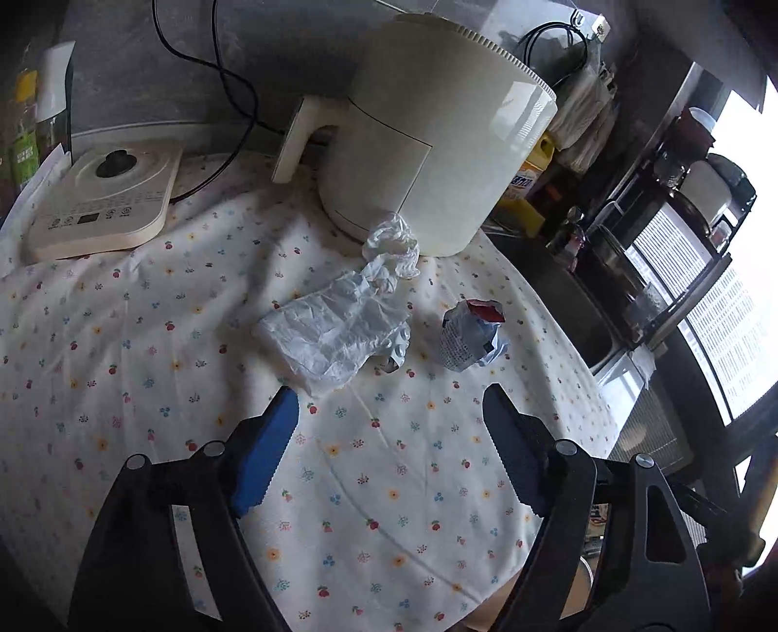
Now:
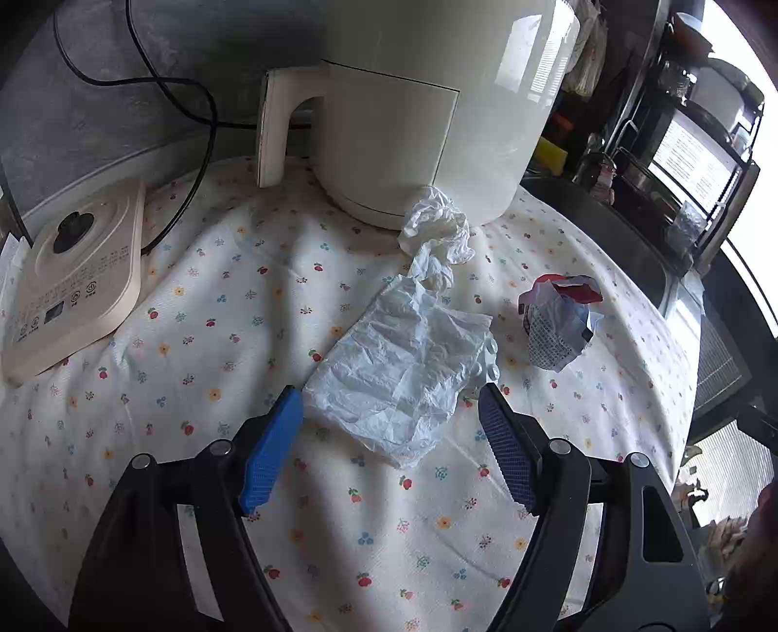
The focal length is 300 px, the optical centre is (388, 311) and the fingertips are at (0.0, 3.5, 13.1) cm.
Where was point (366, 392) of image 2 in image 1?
[302, 332]
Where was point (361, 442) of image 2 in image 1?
[288, 363]
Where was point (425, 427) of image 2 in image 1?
[337, 369]
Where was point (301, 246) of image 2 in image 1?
[289, 233]
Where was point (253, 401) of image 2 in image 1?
[223, 321]
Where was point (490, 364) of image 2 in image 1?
[399, 344]
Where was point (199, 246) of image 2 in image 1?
[215, 210]
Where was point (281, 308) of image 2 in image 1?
[262, 269]
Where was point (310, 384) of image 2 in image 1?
[266, 317]
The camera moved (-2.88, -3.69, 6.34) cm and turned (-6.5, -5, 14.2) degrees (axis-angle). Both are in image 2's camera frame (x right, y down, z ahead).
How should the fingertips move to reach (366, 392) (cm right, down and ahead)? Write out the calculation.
Same point in image 1: (302, 332)
Lens distortion: small
With the camera's turn undone = (302, 332) rotated by (6.5, 5, -14.2) degrees = (333, 315)
Disparity in y = 315 − 392 = -77 px
Pixels from centre = 315 − 311 = 4 px
Depth = (focal length × move down − pixels from centre × move ahead) ÷ disparity = (300 × (-3.69) − 4 × 6.34) ÷ (-77) = (-1107 − 25.36) ÷ (-77) = -1132.36 ÷ (-77) = 14.7 cm
Right of the camera = (x − centre x) × depth ÷ focal length = (366 − 388) × 14.7 ÷ 300 = -1.1 cm
Down from the camera = (y − centre y) × depth ÷ focal length = (392 − 311) × 14.7 ÷ 300 = 4.0 cm
Offset = (right, down, depth) − fingertips = (-1.1, 4.0, 14.7) − (0.0, 3.5, 13.1) = (-1.1, 0.5, 1.6) cm
Is that point where the fingertips would close? no
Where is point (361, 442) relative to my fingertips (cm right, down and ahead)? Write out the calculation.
Same point in image 1: (288, 363)
Lens distortion: small
With the camera's turn undone = (288, 363) rotated by (6.5, 5, -14.2) degrees = (328, 347)
Disparity in y = 347 − 442 = -95 px
Pixels from centre = 347 − 311 = 36 px
Depth = (focal length × move down − pixels from centre × move ahead) ÷ disparity = (300 × (-3.69) − 36 × 6.34) ÷ (-95) = (-1107 − 228.24) ÷ (-95) = -1335.24 ÷ (-95) = 14.1 cm
Right of the camera ≈ -1.4 cm
Down from the camera ≈ 6.7 cm
Offset = (right, down, depth) − fingertips = (-1.4, 6.7, 14.1) − (0.0, 3.5, 13.1) = (-1.4, 3.2, 1.0) cm
Is that point where the fingertips would close? no
